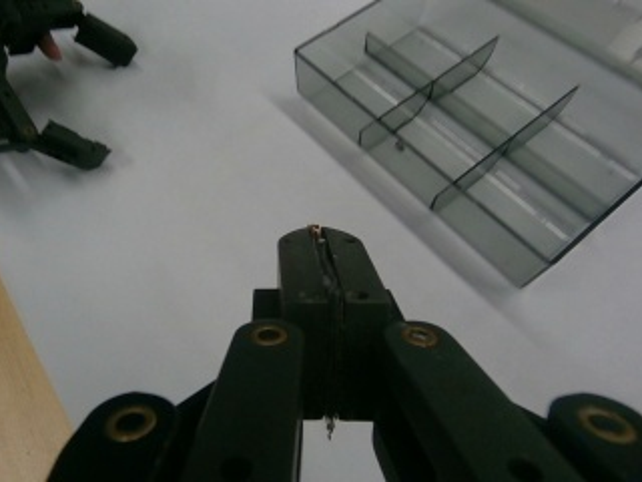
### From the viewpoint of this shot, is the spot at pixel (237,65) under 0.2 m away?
Nope

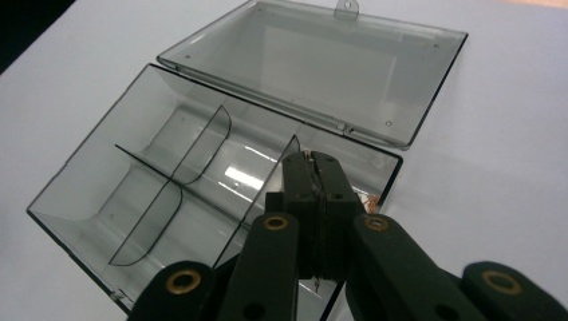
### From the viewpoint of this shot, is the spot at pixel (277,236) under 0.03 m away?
Nope

